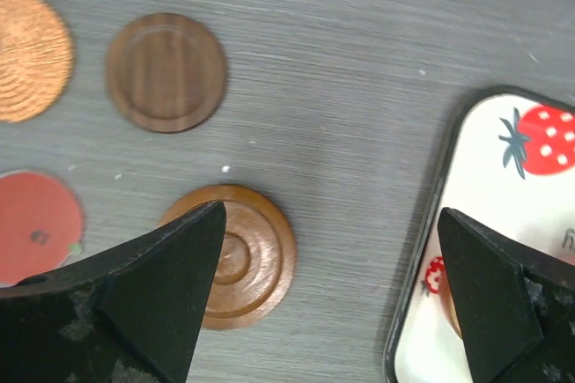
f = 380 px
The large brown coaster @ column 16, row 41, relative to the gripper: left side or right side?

Looks like left.

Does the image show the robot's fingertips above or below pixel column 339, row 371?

In the image, the robot's fingertips are above pixel column 339, row 371.

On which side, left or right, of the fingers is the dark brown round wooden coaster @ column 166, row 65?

Left, judging by the image.

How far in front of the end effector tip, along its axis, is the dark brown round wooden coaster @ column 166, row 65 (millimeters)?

Still 159 millimeters.

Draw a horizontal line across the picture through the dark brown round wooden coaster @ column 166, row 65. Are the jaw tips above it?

No.

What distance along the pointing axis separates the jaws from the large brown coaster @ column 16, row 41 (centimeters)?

Roughly 16.6 centimeters ahead of the tips.

